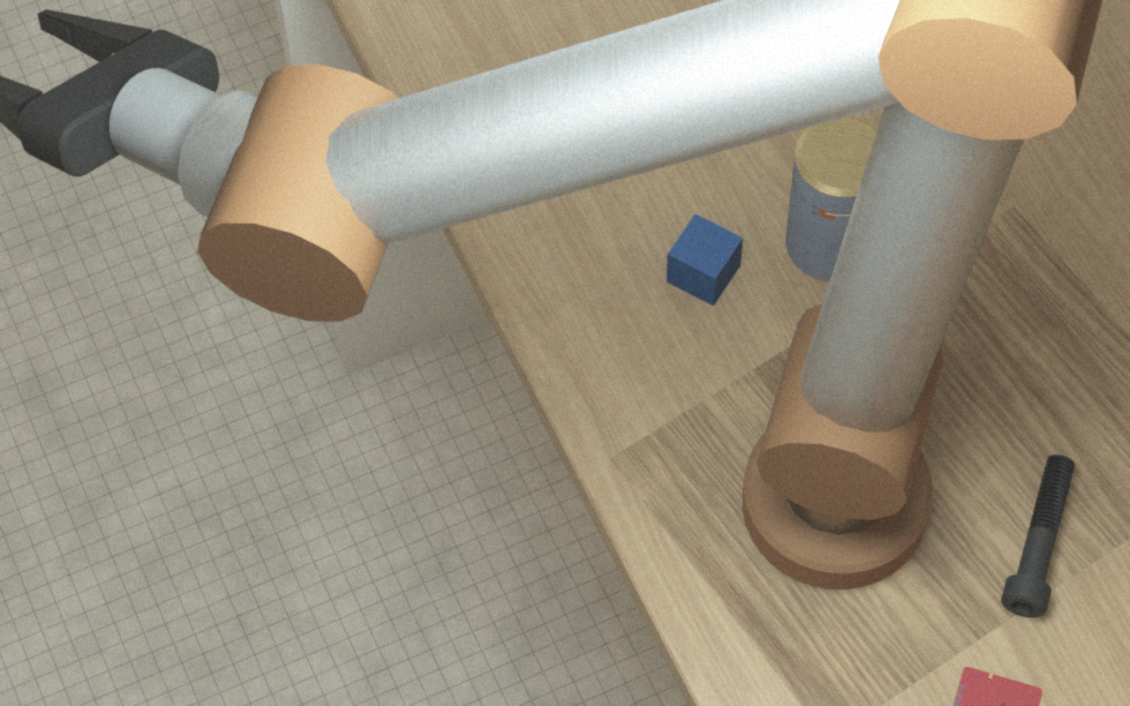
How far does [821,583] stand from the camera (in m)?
1.837

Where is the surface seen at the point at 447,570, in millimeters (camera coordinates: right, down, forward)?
(-118, 218, 2740)

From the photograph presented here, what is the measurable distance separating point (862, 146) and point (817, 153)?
31mm

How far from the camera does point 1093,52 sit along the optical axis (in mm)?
2053

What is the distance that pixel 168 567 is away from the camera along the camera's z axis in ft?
9.009

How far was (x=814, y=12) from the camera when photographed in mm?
1342

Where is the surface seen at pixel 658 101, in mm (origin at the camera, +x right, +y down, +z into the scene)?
(47, -127, 1377)

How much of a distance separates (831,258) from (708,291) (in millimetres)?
90

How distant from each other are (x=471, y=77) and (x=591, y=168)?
0.283ft

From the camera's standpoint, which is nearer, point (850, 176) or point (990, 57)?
point (990, 57)

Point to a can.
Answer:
(825,191)

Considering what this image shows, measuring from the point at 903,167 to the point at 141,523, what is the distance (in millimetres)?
1490

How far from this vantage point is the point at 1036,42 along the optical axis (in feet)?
4.186

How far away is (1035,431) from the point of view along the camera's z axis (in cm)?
190.1

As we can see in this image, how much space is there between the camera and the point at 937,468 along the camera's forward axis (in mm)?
1889

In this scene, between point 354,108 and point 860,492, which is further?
point 860,492

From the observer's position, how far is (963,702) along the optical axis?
1.806 m

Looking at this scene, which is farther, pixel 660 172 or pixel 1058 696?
pixel 660 172
